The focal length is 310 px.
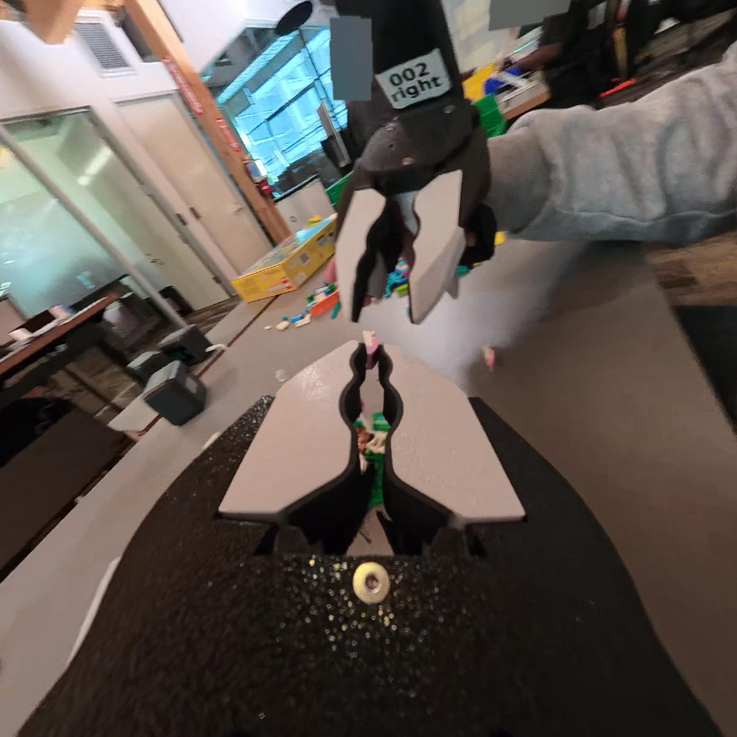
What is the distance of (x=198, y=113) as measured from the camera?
3.025 metres

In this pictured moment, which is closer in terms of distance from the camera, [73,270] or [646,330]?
[646,330]

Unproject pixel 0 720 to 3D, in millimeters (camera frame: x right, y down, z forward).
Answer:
(-240, 230, 202)

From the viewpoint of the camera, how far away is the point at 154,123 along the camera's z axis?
3898 millimetres

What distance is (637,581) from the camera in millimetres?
122

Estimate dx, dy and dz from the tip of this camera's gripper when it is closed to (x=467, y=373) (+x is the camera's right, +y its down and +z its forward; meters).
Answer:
(0.079, 0.014, 0.105)

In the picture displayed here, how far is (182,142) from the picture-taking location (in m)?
4.182

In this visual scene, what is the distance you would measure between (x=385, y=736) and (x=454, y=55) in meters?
0.277

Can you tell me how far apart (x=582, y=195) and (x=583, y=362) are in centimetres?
13.8

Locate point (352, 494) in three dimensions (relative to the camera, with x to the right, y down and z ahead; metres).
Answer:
(-0.004, 0.032, 0.077)

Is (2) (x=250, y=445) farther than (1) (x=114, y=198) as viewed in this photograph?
No

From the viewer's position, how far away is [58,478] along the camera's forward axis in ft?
1.451

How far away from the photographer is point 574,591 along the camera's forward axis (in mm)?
52

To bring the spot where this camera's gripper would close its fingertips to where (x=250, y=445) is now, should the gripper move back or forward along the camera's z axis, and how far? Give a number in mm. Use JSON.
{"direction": "back", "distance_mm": 65}

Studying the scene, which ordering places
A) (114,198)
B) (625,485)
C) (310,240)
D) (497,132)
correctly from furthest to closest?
1. (114,198)
2. (310,240)
3. (497,132)
4. (625,485)

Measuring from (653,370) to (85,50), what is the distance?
563.7cm

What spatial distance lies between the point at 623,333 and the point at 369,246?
0.181 m

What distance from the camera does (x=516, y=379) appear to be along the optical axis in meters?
0.222

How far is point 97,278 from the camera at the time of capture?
3.319 m

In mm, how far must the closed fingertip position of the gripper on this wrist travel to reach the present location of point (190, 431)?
346

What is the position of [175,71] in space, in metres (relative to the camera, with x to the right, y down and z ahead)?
(-1.783, -2.736, 2.852)

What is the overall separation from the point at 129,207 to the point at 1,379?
3902 mm

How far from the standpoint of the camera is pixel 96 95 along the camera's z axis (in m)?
3.376

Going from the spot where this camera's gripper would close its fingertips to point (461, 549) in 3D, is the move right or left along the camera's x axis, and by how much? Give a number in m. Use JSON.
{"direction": "right", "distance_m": 0.017}

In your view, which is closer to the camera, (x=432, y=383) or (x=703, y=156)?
(x=432, y=383)

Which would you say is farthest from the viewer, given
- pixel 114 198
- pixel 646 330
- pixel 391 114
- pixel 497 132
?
pixel 114 198

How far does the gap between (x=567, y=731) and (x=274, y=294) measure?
0.732 metres
